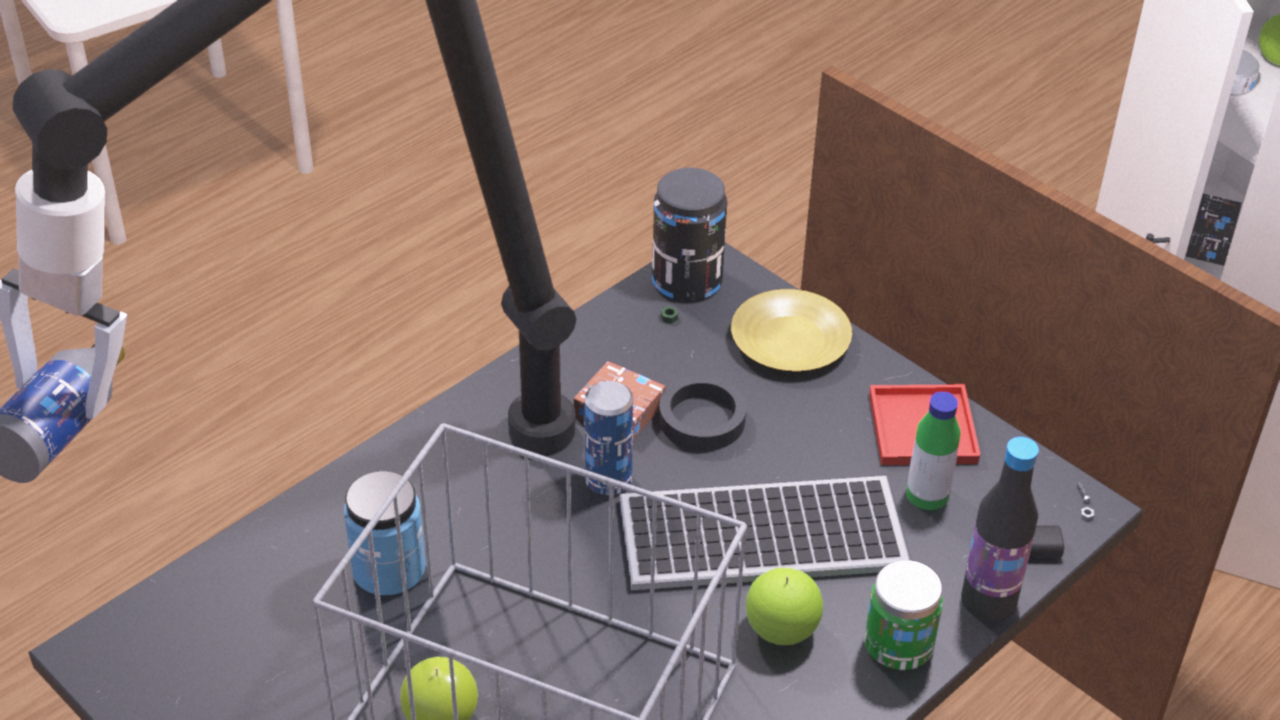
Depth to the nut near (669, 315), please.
2.31 metres
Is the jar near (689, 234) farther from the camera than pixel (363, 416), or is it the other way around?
Pixel (363, 416)
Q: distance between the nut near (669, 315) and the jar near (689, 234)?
0.11 metres
